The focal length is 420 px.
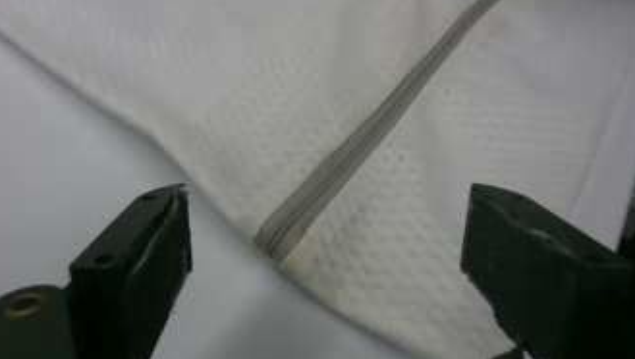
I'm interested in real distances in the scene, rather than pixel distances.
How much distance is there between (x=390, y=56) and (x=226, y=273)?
0.155 meters

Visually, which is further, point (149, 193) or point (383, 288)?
point (383, 288)

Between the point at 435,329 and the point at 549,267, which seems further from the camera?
the point at 435,329

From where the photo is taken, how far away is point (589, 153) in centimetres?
20.9

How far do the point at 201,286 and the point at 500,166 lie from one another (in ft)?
0.463

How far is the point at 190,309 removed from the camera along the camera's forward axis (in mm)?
135

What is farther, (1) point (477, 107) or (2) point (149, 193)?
(1) point (477, 107)

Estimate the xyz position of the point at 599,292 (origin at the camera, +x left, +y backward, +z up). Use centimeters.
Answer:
(-4.4, -6.8, -1.8)

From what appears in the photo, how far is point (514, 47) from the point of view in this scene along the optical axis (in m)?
0.258

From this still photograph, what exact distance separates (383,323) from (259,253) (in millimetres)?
49

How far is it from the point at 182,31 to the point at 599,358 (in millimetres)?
222

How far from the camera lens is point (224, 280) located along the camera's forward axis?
0.142 metres

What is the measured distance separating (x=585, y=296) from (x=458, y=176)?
4.86 inches

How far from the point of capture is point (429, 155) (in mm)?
194

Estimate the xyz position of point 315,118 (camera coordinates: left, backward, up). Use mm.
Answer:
(1, -198, 29)

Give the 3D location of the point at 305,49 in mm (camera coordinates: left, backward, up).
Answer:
(7, -229, 71)

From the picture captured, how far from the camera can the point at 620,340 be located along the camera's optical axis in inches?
2.67

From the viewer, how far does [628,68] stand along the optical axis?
0.257m

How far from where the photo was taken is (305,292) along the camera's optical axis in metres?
0.145

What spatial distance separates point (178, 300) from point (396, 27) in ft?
0.661

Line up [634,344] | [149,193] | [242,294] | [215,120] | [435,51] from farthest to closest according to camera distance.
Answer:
[435,51] → [215,120] → [242,294] → [149,193] → [634,344]

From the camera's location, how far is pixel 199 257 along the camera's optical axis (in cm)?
14.6

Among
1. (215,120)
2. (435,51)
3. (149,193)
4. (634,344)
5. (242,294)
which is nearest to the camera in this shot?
(634,344)
